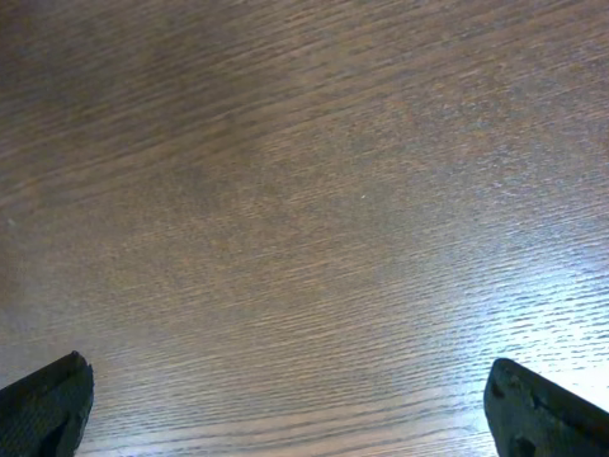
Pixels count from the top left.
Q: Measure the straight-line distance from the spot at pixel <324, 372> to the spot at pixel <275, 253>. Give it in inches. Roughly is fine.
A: about 3 inches
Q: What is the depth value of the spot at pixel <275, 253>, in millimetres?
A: about 205 millimetres
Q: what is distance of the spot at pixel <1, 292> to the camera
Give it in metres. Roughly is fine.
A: about 0.22 metres
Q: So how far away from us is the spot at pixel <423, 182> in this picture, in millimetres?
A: about 193 millimetres
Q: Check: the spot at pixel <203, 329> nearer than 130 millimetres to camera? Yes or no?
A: no
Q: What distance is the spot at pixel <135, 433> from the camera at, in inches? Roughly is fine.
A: about 9 inches
